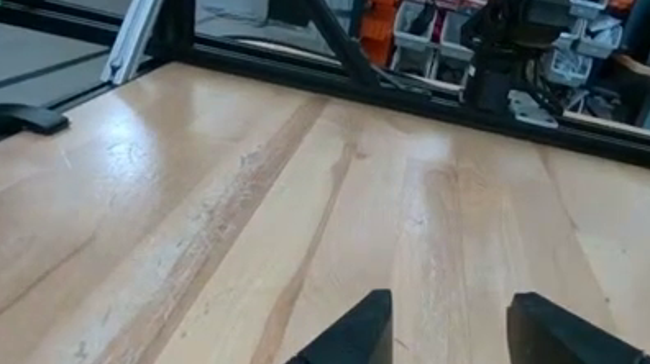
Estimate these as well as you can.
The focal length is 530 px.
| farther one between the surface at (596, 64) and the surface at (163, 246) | The surface at (596, 64) |
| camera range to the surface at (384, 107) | 23.3 inches |
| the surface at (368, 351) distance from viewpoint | 3.0 inches |
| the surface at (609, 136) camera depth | 22.8 inches |
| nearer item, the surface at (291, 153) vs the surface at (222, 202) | The surface at (222, 202) |
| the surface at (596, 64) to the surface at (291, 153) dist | 71.5 inches |
